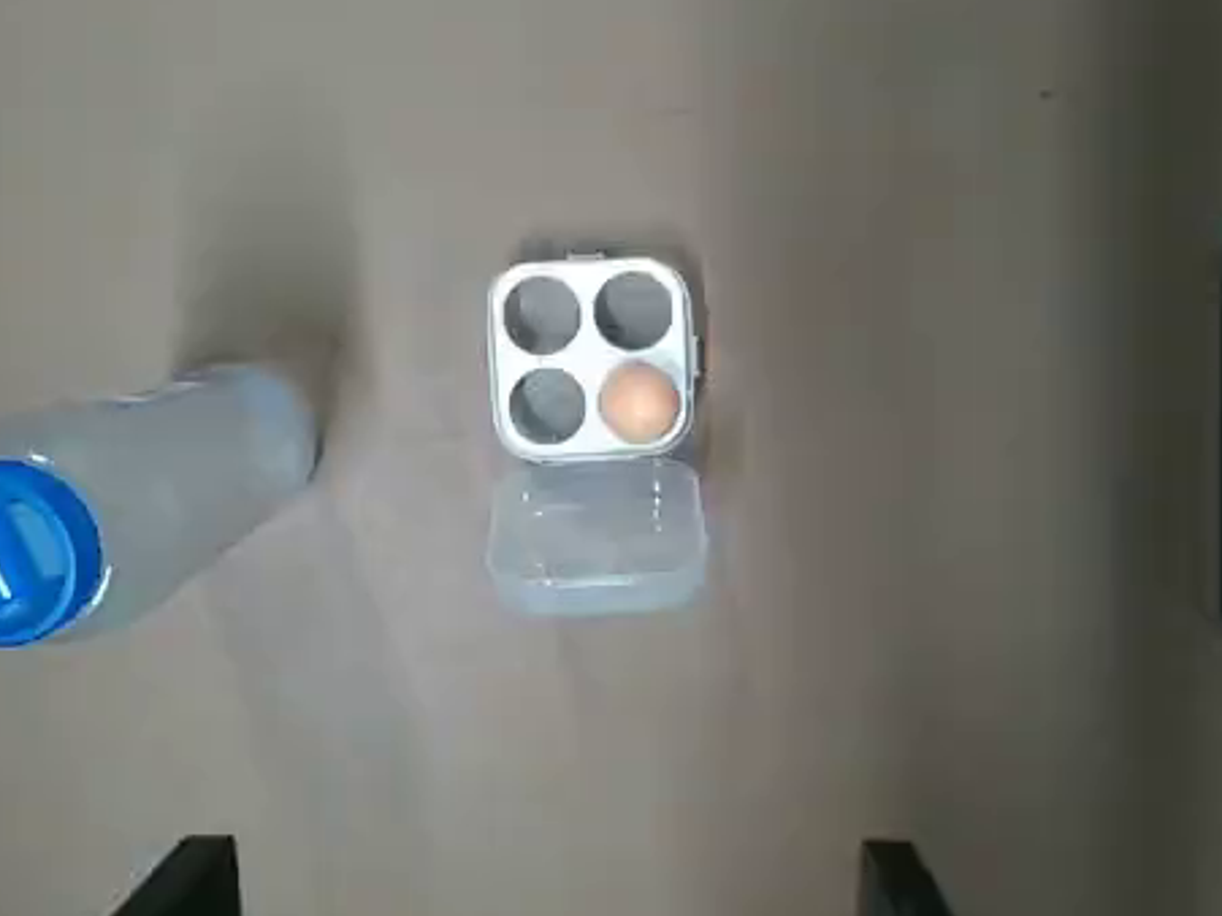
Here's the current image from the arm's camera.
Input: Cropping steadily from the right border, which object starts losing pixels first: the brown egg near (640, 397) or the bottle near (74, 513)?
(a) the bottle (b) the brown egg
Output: b
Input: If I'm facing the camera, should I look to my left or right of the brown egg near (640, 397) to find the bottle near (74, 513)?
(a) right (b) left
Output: a
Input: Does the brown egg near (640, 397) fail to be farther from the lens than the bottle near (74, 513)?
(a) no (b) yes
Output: a
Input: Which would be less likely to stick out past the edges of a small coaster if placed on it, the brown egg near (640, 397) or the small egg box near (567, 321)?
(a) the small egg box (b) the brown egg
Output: b
